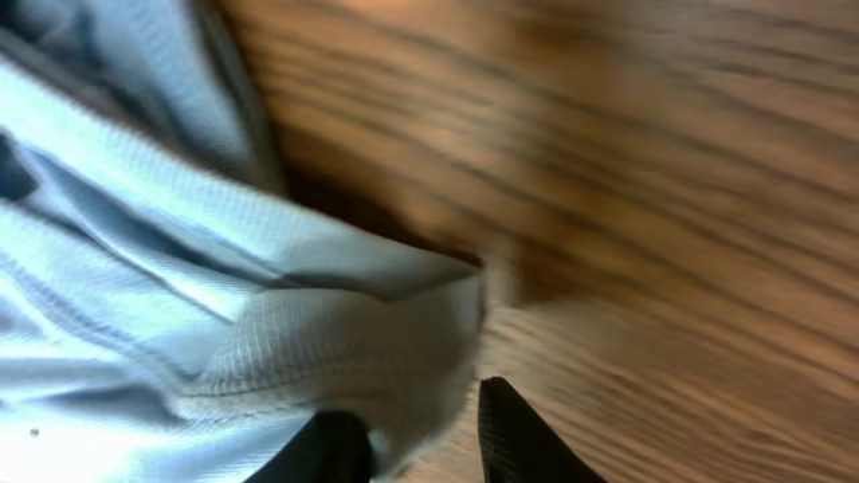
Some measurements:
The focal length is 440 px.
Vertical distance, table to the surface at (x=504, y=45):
0.00 m
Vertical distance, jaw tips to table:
0.03 m
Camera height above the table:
0.10 m
